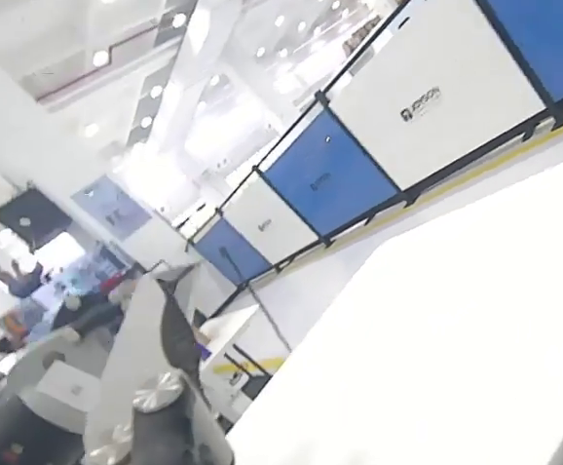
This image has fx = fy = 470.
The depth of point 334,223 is four hundred thirteen centimetres.
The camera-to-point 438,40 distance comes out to two hundred forty-eight centimetres.
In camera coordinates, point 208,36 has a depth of five hundred eighty-eight centimetres.
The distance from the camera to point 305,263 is four hundred thirty-one centimetres.
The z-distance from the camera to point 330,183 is three hundred eighty-four centimetres.
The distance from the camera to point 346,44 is six hundred five centimetres.
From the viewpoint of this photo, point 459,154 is two hundred eighty-four centimetres away.
